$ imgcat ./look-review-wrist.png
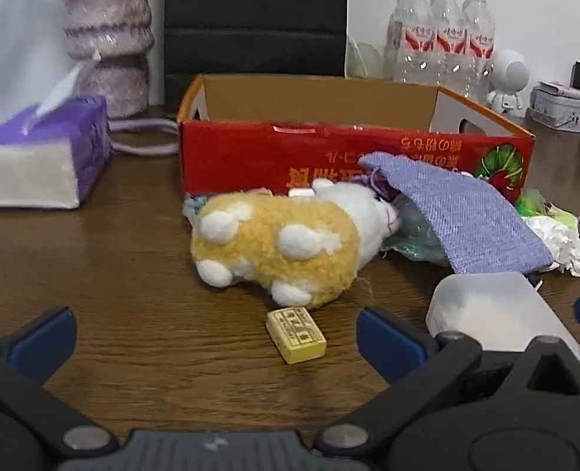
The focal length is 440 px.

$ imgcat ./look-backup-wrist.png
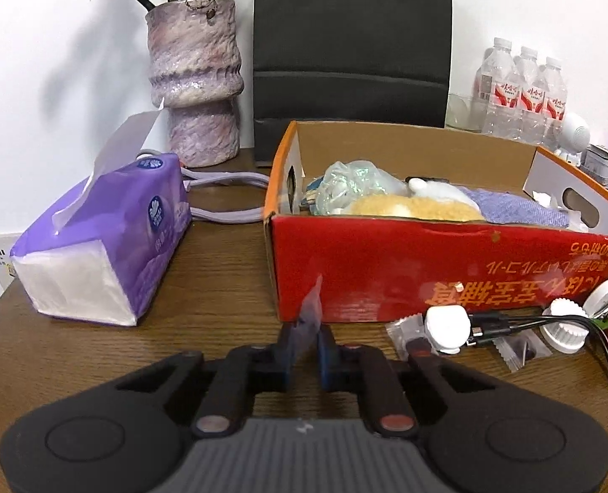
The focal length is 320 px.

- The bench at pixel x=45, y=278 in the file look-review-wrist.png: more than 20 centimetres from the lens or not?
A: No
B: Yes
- B
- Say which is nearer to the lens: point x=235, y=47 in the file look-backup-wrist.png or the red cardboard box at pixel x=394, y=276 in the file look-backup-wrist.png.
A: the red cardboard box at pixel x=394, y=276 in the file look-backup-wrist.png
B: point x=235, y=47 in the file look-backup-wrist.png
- A
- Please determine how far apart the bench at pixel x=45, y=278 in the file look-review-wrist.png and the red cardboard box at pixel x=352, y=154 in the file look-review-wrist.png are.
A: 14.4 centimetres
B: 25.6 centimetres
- B
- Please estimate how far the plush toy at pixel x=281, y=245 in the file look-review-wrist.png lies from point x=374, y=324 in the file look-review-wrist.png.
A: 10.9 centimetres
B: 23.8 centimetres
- A
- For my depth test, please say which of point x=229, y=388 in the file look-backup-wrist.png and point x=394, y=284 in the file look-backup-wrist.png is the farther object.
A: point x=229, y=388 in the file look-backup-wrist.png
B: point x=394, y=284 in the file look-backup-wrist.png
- B
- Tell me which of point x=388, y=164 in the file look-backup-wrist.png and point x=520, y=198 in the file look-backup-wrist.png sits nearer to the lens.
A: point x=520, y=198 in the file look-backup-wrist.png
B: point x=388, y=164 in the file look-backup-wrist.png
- A
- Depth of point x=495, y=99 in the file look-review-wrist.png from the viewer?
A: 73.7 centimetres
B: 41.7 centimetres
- A
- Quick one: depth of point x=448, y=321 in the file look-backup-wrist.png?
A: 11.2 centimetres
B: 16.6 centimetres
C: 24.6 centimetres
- B
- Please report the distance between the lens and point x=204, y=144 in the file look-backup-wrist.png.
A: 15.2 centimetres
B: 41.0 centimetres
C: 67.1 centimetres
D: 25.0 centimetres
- B
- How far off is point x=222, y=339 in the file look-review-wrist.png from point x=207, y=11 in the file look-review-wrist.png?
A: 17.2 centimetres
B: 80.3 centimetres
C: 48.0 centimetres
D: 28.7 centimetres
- C
